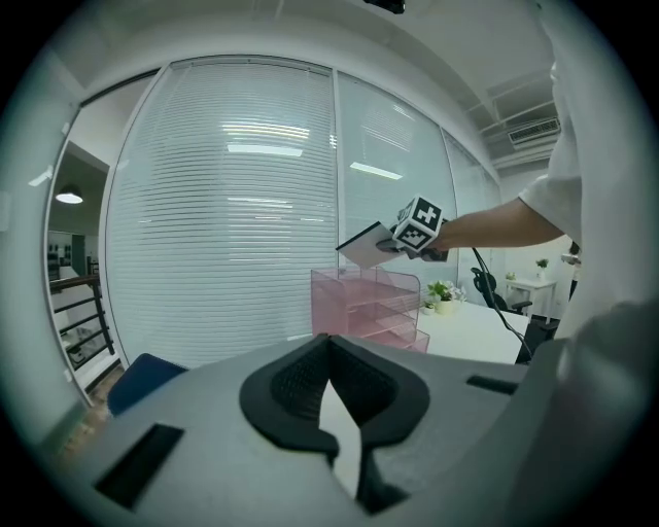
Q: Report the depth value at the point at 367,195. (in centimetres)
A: I'd say 75.2 cm.
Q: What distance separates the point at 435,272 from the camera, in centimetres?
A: I'd estimate 97.4 cm.
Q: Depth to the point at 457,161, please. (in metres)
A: Close to 1.191 m.
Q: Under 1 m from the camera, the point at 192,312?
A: Yes.
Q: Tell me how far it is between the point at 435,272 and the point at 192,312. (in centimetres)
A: About 138.6 cm apart.
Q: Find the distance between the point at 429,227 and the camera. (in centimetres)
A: Its depth is about 24.4 cm.
